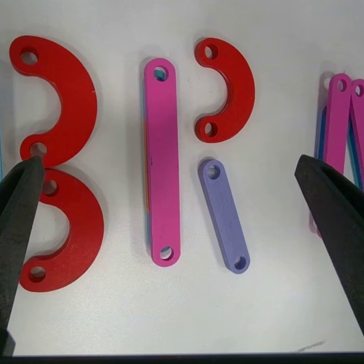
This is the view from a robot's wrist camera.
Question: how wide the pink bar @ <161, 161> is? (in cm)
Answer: Maybe 2.1 cm.

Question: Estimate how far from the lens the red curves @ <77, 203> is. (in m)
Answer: Somewhere near 0.191 m.

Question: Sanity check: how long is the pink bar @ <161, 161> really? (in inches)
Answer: Somewhere around 5.2 in.

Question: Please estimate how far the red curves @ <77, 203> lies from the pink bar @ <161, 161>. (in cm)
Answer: About 5.8 cm, straight-line.

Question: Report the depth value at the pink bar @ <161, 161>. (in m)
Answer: 0.206 m or so.

